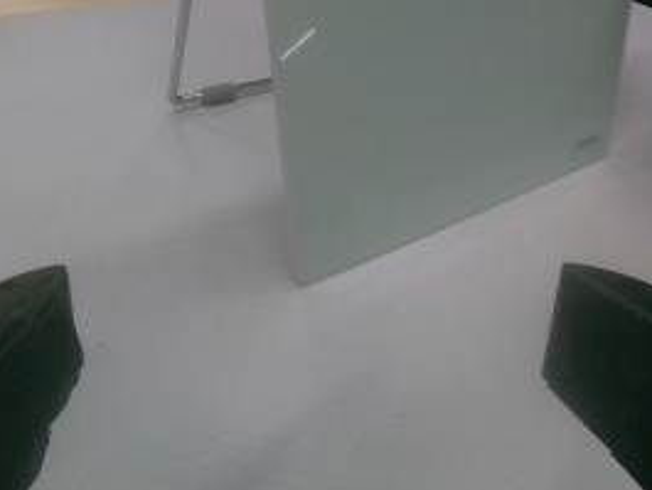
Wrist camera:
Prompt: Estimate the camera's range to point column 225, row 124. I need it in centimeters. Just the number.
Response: 29.8

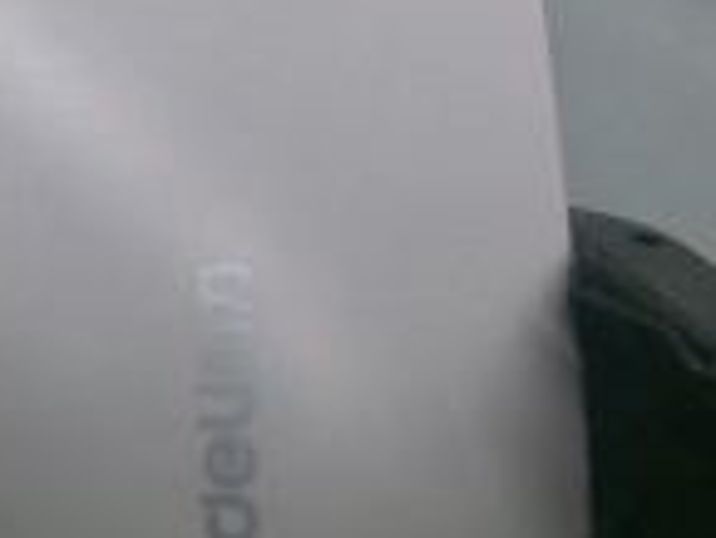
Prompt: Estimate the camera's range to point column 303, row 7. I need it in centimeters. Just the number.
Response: 9.4

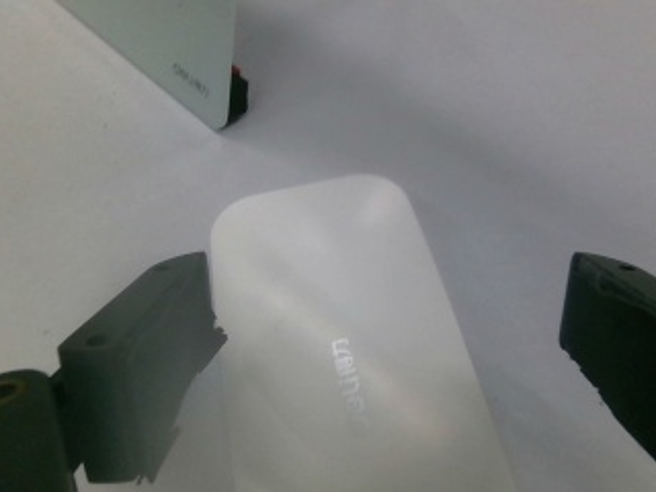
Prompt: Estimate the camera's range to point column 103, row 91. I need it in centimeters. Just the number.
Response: 19.4

